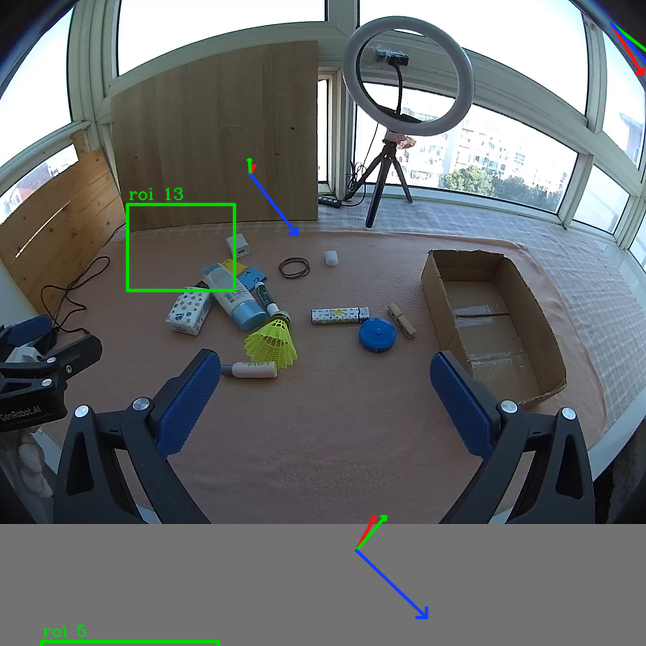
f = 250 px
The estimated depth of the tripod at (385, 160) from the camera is 48.7 centimeters.
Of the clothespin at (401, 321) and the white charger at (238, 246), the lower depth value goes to the clothespin.
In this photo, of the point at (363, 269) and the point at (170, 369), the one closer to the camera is the point at (170, 369).
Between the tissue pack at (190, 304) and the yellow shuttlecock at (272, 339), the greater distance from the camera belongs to the tissue pack.
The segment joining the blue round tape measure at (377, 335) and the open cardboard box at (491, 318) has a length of 20.4 centimeters.
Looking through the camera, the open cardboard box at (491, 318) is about 34.0 centimeters away.
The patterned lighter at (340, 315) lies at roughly 34.8 centimeters from the camera.
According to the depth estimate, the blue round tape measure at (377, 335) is 31.8 centimeters from the camera.
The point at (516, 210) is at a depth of 62.7 centimeters.
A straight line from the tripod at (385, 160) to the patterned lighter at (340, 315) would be 35.7 centimeters long.
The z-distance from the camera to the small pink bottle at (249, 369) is 27.8 centimeters.
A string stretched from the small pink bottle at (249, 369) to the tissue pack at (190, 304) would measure 14.3 centimeters.
